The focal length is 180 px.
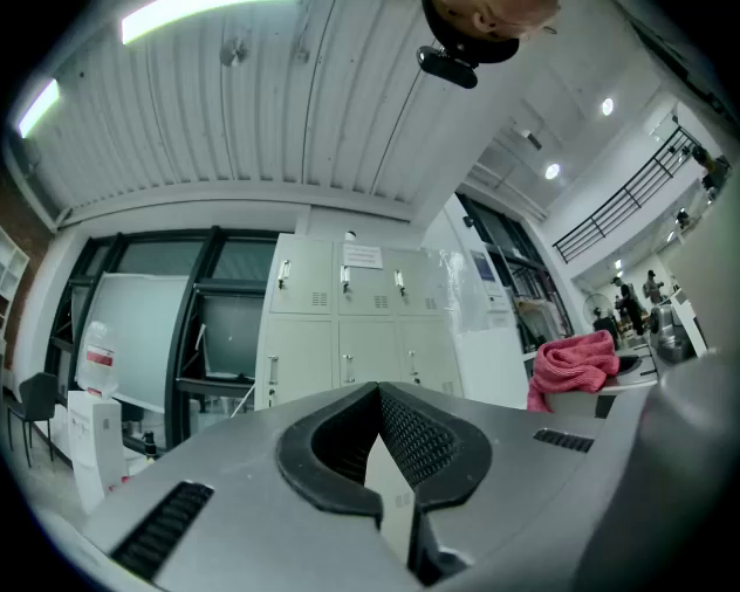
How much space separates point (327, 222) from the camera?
170.2 centimetres

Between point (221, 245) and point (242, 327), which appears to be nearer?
point (242, 327)

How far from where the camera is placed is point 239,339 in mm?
1275

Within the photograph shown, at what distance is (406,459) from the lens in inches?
2.84

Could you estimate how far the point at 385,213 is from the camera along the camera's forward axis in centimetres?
186.9

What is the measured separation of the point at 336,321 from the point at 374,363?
0.245 metres

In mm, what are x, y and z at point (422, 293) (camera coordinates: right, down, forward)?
(296, -17, 979)

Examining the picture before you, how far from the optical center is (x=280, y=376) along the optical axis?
601 millimetres

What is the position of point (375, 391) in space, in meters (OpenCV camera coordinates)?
(0.003, 0.057, 0.098)

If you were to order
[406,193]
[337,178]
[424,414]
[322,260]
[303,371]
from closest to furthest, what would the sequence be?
1. [424,414]
2. [303,371]
3. [322,260]
4. [337,178]
5. [406,193]

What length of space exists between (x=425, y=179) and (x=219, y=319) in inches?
95.20

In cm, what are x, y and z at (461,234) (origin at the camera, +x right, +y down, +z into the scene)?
(131.9, -88.8, 229.8)

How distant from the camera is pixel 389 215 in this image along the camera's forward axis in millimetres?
1912

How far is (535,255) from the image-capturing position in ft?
11.693

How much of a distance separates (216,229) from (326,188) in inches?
53.70

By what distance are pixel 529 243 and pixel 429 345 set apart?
17.316 feet

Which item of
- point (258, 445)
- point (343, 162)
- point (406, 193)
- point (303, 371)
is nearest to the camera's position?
point (258, 445)

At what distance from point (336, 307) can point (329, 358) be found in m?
0.233

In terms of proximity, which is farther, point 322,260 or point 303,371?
point 322,260

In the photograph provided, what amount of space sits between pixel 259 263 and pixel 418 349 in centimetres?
181.6

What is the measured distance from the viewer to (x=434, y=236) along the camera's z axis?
207.4cm

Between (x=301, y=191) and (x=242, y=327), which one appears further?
(x=301, y=191)

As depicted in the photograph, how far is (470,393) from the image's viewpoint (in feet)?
2.432
